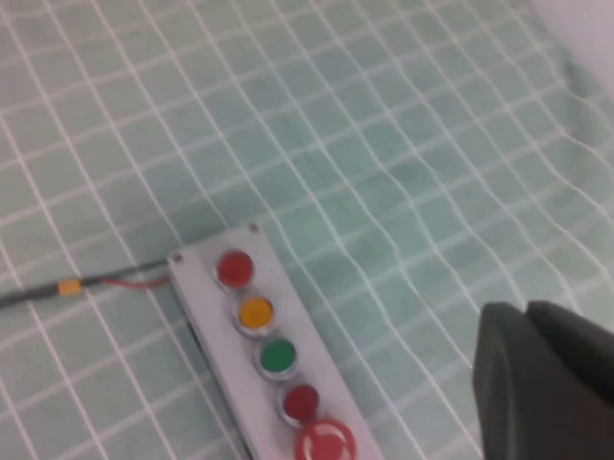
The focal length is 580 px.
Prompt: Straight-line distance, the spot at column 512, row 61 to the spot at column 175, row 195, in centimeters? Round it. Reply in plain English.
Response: In the real scene, the spot at column 512, row 61 and the spot at column 175, row 195 are separated by 38 cm, point to point.

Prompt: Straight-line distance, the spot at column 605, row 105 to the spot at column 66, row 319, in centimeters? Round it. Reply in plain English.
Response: In the real scene, the spot at column 605, row 105 and the spot at column 66, row 319 are separated by 55 cm, point to point.

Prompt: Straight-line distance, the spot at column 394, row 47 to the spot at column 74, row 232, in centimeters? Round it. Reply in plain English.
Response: In the real scene, the spot at column 394, row 47 and the spot at column 74, row 232 are separated by 36 cm, point to point.

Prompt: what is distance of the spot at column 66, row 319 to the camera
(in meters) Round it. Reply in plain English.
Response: The distance between the lens and the spot at column 66, row 319 is 0.44 m.

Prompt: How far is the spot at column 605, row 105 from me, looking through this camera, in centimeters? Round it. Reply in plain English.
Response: The z-distance from the camera to the spot at column 605, row 105 is 60 cm.

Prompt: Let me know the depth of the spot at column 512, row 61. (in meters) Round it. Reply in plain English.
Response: The distance between the lens and the spot at column 512, row 61 is 0.61 m.

